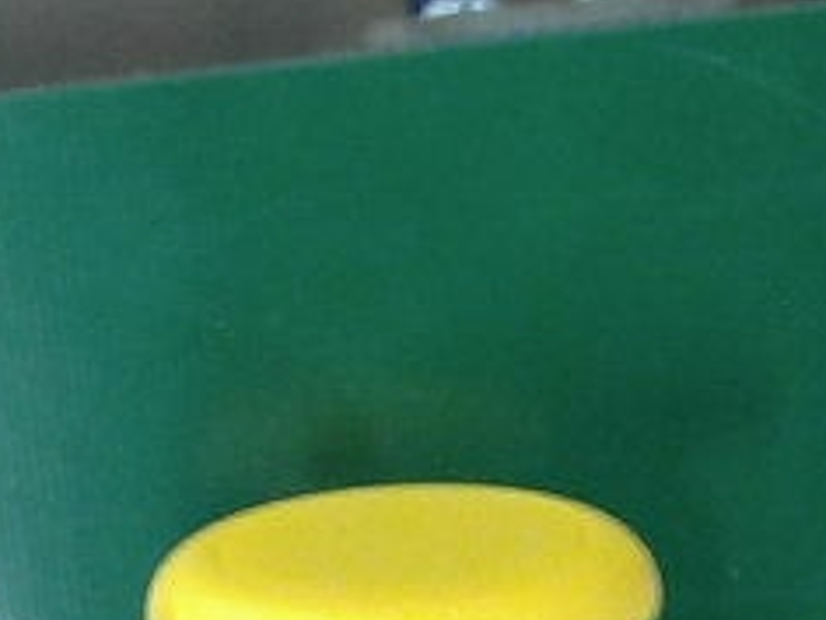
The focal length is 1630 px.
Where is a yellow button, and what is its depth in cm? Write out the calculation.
Location: (397, 607)
Edges: (148, 612), (656, 612)
Size in pixels = 656 - 148 = 508 px
Physical size ≈ 4.3 cm
Distance = focal length · physical size / size in pixels = 1630 · 4.3 / 508 = 13.8 cm
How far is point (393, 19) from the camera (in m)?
0.218
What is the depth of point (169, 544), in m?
0.159
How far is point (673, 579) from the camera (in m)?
0.159
